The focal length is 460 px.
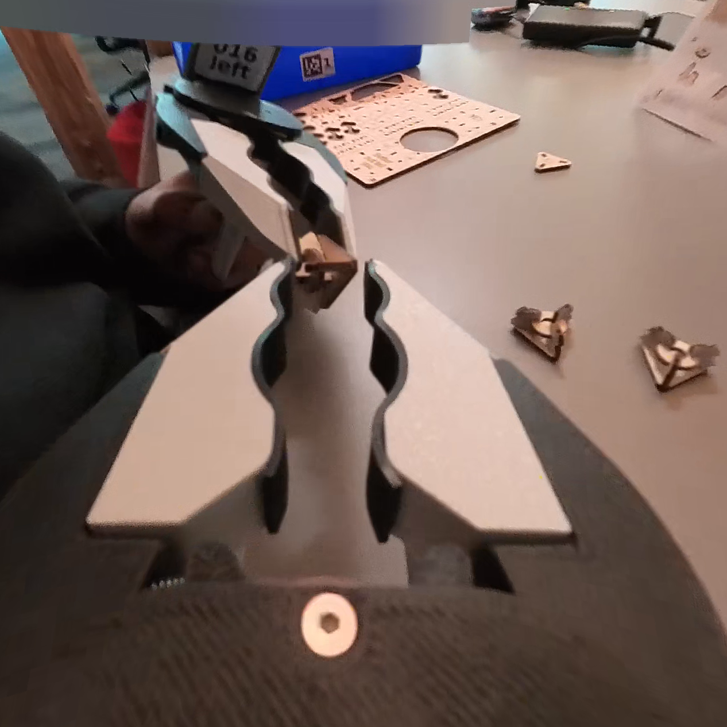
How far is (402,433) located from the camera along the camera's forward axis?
3.14 inches

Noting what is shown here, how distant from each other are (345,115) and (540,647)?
1.635 feet

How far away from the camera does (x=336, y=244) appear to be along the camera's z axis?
173mm

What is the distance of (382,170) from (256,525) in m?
0.362

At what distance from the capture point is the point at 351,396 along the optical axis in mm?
245

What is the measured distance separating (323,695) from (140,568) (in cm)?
2.7

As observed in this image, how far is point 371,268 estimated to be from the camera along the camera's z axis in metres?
0.127

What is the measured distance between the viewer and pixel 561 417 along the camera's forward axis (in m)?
0.085

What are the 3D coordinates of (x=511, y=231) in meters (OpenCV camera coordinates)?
(0.104, -0.096, 0.323)

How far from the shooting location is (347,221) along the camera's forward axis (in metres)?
0.185

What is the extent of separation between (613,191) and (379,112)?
241 mm

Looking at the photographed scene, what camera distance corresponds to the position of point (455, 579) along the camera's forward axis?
62mm

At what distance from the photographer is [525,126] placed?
419 millimetres

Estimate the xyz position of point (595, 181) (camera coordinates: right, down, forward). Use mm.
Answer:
(179, -145, 355)

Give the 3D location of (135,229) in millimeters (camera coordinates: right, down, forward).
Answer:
(-131, -79, 250)

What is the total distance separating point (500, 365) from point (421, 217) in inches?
10.62

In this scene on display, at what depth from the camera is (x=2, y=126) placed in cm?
227.3
